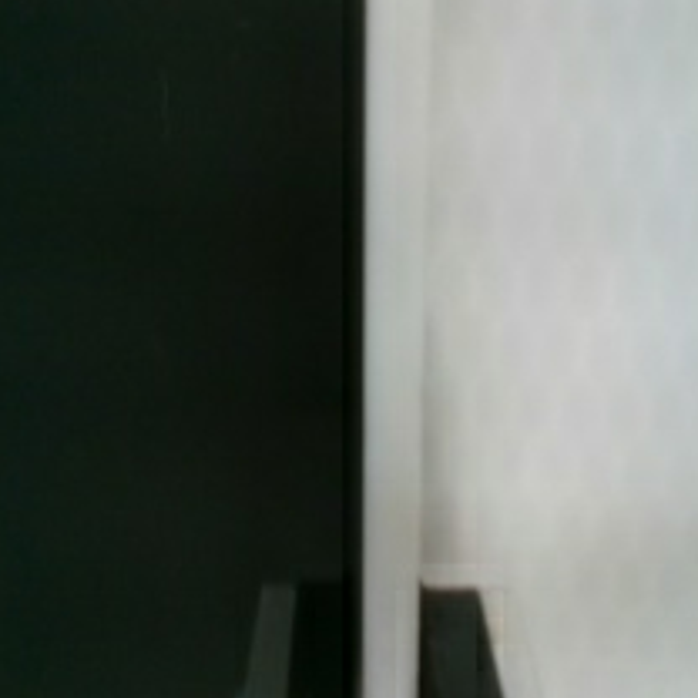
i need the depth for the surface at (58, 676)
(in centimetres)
11.5 centimetres.

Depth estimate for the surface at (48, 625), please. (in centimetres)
11.3 centimetres.

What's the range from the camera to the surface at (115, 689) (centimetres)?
11.4 centimetres.

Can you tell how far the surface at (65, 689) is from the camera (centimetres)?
11.5 centimetres.

